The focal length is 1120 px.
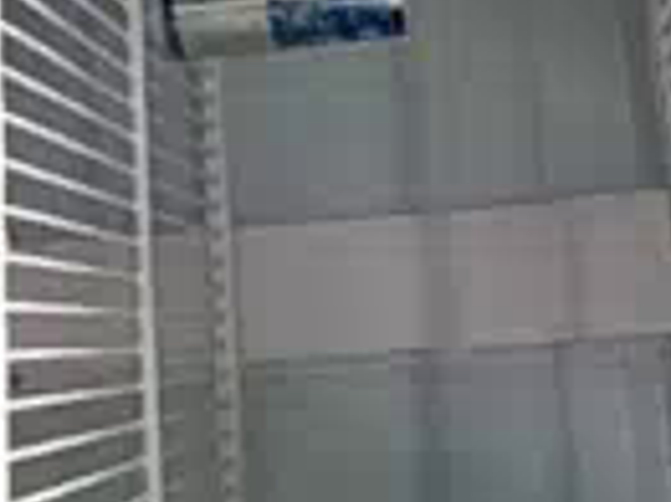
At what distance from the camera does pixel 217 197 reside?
0.69 meters

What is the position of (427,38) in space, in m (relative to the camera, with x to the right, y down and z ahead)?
(0.057, -0.135, 0.702)

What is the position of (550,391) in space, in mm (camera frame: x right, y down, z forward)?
(125, 82, 680)

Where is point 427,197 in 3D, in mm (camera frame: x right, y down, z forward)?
(56, -35, 696)

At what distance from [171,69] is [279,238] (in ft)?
0.41

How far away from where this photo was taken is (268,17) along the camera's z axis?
1.806ft

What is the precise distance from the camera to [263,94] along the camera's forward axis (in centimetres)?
71.3

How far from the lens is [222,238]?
27.28 inches

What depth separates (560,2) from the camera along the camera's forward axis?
690 mm

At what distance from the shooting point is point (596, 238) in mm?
668

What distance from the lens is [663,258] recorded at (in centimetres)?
66.1

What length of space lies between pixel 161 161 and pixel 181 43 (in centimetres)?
9.2

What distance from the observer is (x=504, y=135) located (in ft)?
2.27

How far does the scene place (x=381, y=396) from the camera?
69.4cm
